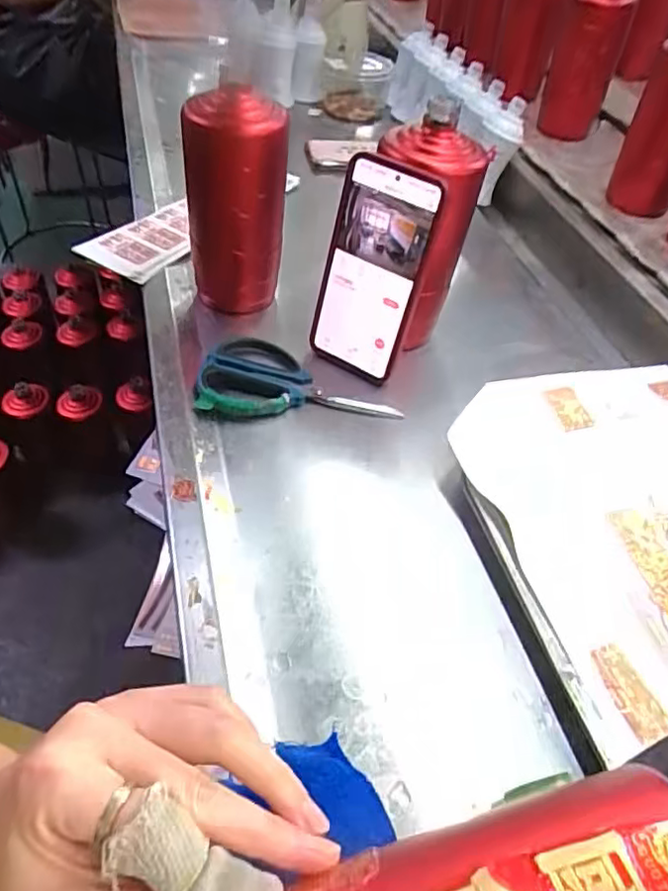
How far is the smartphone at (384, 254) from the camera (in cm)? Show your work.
Edges: (400, 165), (342, 368)
Actual size across the view ≈ 17.0 cm
Size in pixels = √((400 − 342)² + (368 − 165)²) = 211 px
Focal length ≈ 620 px
Depth = focal length × actual size ÷ size in pixels = 620 × 17.0 ÷ 211 = 50.0 cm
